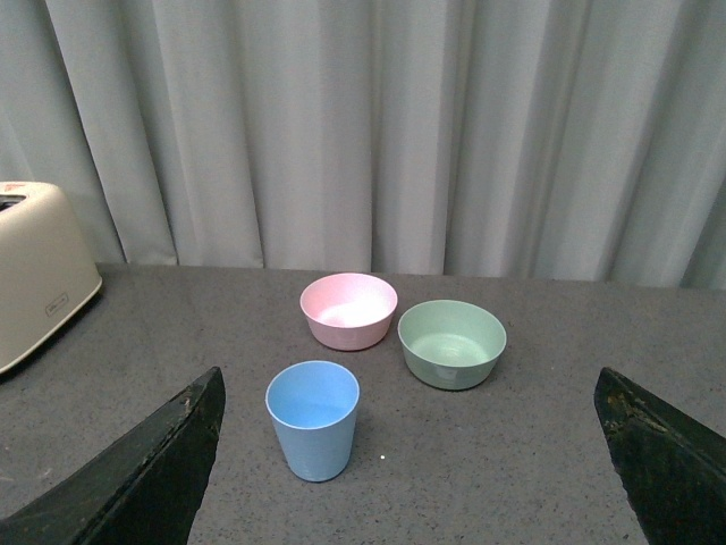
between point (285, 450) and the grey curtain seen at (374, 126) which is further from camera grey curtain seen at (374, 126)
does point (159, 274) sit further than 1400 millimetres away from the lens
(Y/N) N
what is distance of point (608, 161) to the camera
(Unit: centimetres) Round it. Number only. 61
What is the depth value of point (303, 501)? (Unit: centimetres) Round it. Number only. 38
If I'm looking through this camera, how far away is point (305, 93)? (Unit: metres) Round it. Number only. 0.56
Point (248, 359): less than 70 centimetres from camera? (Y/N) Y
